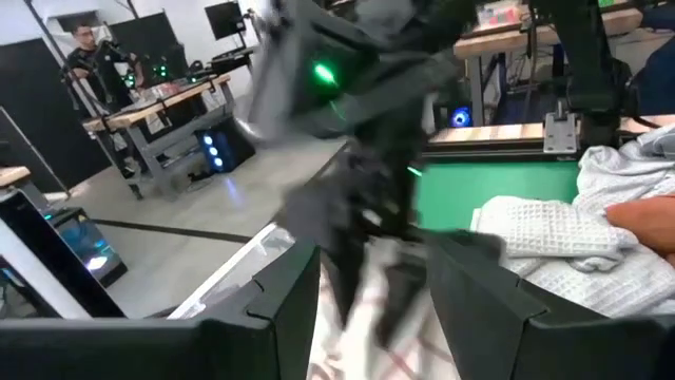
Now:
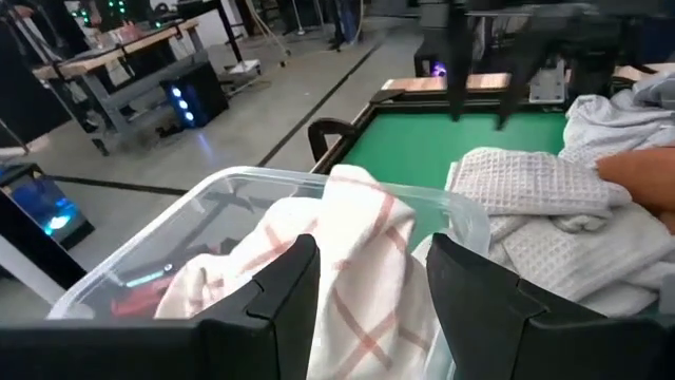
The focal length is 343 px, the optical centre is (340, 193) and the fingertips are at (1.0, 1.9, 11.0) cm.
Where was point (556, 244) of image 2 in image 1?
[572, 282]
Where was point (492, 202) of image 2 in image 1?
[512, 245]
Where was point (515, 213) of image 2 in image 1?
[533, 255]
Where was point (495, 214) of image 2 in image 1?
[515, 256]
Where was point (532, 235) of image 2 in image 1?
[550, 275]
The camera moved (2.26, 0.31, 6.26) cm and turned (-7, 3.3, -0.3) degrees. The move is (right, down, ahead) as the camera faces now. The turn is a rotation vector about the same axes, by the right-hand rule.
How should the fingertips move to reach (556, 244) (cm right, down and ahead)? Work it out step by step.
Match in image 1: (572, 282)
Lens distortion: small, but the parallax is too slight for a reliable depth
Depth ≈ 30.4 cm
Right of the camera ≈ 19.4 cm
Down from the camera ≈ 4.6 cm
From the fingertips = (right, down, depth) - fingertips = (19.4, 4.6, 30.4) - (1.0, 1.9, 11.0) = (18.4, 2.7, 19.4) cm
Between the fingers? no
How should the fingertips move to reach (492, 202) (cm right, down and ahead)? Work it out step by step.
Match in image 1: (512, 245)
Lens distortion: small
Without the rotation = (512, 245) rotated by (7, -3.3, 0.3) degrees = (486, 203)
Disparity in x = 486 - 492 = -6 px, too small to triangulate
Depth ≈ 33.7 cm
Right of the camera = (x - centre x) * depth / focal length = (492 - 340) * 33.7 / 343 = 14.9 cm
Down from the camera = (y - centre y) * depth / focal length = (202 - 193) * 33.7 / 343 = 0.9 cm
From the fingertips = (right, down, depth) - fingertips = (14.9, 0.9, 33.7) - (1.0, 1.9, 11.0) = (13.9, -1.0, 22.7) cm
Between the fingers? no
